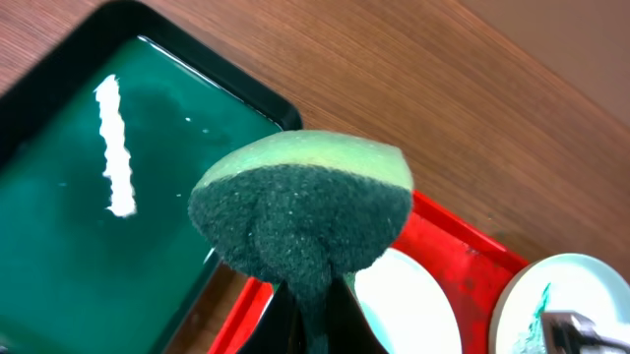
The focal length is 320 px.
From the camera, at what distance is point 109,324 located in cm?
23.4

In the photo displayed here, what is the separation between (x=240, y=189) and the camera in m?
0.074

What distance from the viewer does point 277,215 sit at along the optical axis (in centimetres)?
7.5

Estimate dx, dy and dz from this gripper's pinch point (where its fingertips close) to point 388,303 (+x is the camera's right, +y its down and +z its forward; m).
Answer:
(0.068, 0.083, 0.201)

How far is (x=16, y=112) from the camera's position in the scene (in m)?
0.229

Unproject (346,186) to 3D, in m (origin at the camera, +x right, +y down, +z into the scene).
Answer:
(0.007, 0.002, 0.072)

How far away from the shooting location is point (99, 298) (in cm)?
23.5

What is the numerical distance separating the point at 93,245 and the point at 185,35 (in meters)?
0.180

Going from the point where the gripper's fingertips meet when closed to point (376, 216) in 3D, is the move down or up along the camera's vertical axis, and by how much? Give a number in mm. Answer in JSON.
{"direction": "up", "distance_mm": 25}

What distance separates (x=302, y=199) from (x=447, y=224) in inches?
11.38

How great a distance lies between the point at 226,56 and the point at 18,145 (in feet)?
0.591

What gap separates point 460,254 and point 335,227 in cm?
29.9

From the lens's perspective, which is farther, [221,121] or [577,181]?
[577,181]

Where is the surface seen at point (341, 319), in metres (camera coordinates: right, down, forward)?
(0.005, 0.030, 0.067)

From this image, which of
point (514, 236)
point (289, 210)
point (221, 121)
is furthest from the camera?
point (514, 236)

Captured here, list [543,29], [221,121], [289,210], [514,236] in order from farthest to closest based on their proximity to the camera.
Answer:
[543,29] → [514,236] → [221,121] → [289,210]

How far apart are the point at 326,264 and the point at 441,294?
26.7cm

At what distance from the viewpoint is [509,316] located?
1.040ft

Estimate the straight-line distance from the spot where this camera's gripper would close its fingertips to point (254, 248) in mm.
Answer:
26

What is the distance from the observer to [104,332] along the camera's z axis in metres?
0.232

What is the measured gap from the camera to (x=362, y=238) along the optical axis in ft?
0.258

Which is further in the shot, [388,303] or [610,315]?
[610,315]

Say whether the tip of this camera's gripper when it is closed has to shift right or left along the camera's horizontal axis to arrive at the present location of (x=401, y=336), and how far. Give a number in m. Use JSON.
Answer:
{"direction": "right", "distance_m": 0.079}

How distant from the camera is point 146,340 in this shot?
0.238 metres

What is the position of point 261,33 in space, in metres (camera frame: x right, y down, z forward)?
(-0.055, -0.145, 0.321)

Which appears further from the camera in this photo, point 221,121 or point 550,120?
point 550,120

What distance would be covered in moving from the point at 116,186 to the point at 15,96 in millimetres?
88
